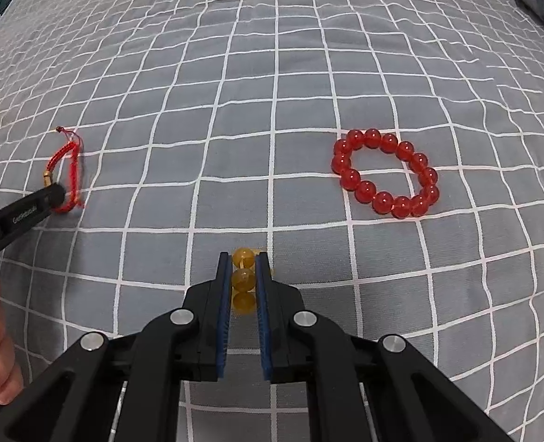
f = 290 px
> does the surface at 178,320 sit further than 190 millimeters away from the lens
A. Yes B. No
B. No
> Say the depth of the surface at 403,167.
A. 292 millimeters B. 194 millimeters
B. 194 millimeters
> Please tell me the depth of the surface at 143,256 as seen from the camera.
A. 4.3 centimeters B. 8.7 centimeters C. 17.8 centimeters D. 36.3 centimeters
C. 17.8 centimeters
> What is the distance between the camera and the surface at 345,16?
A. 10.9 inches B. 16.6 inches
A. 10.9 inches
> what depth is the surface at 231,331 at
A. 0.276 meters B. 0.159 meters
B. 0.159 meters
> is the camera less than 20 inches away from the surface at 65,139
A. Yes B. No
A. Yes
